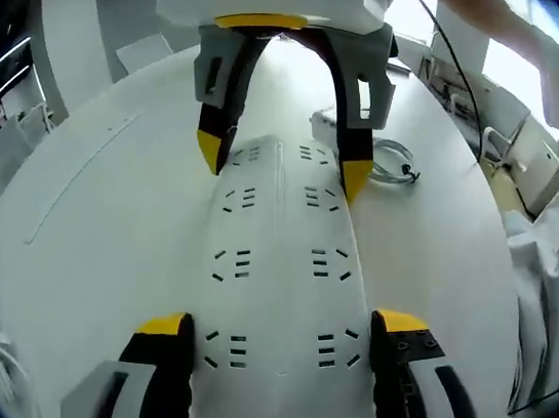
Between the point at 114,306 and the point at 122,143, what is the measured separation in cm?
24.4

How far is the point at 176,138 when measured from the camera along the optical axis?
0.241 metres

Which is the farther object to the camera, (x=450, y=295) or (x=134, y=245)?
(x=134, y=245)

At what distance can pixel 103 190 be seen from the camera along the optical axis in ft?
0.622

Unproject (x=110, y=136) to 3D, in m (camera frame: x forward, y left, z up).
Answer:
(0.271, 0.287, 0.126)

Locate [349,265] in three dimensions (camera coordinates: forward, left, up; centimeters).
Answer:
(10.4, -3.6, -2.9)

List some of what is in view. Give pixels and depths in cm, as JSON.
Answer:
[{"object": "white power strip", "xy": [282, 287], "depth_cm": 9.5}, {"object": "tabletop", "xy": [103, 215], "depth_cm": 16.7}]

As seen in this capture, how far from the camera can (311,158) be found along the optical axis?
0.144 meters

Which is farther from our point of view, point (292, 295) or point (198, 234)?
point (198, 234)

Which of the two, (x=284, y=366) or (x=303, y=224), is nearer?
(x=284, y=366)

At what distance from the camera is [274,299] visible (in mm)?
92

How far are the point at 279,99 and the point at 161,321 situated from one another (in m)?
0.315

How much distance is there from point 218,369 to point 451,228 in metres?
0.210

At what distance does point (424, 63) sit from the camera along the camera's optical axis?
1.255 m

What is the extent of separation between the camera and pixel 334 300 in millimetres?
93

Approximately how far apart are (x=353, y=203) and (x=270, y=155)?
0.079m

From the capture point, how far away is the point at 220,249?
0.113 m

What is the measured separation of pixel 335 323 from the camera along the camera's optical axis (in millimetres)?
87
